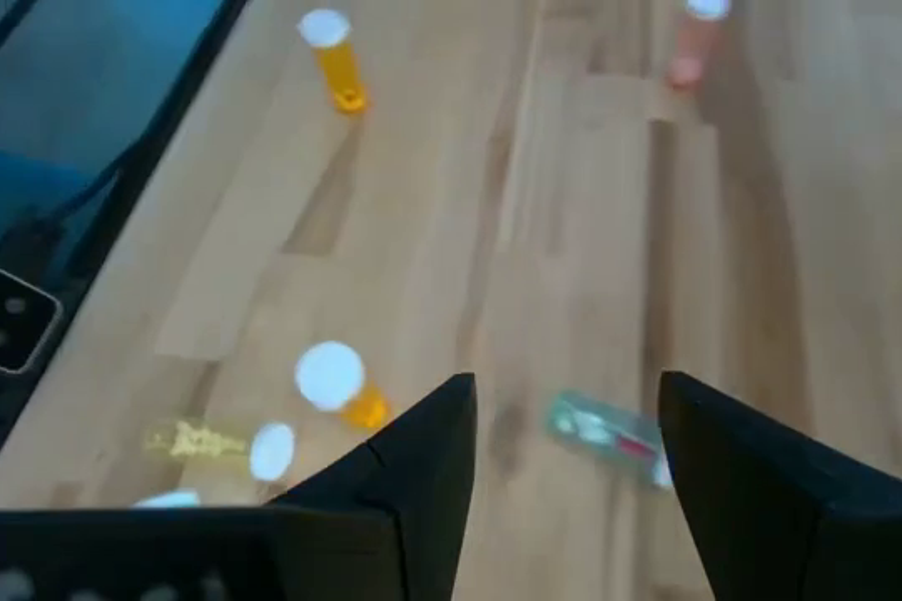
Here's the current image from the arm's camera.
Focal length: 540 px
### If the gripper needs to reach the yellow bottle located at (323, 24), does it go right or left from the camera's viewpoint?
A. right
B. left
B. left

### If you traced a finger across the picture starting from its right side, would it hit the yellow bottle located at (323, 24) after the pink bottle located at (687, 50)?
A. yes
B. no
A. yes

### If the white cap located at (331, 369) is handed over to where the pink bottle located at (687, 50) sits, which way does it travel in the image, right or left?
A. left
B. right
B. right

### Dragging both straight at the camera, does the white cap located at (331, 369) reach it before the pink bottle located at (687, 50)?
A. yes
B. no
A. yes

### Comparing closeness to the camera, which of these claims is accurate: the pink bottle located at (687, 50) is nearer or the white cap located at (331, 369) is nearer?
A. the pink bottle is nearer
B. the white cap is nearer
B. the white cap is nearer

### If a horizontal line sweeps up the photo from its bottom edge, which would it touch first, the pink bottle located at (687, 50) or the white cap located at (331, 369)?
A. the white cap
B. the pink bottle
A. the white cap

